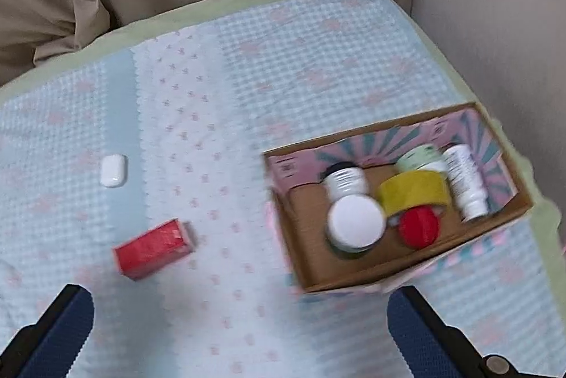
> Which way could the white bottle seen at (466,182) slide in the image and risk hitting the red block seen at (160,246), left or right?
Left
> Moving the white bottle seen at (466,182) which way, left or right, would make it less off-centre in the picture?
Left
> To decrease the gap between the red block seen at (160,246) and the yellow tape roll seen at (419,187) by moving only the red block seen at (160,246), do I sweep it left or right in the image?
Right
